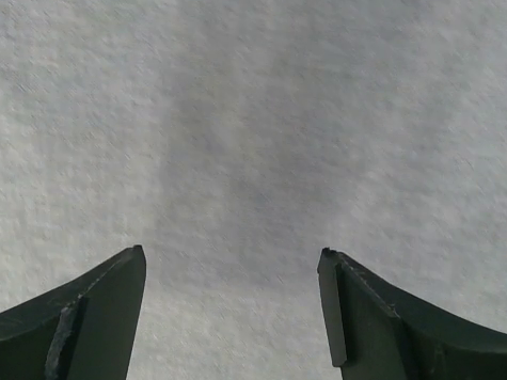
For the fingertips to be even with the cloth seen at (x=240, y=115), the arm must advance sixty-six millimetres.
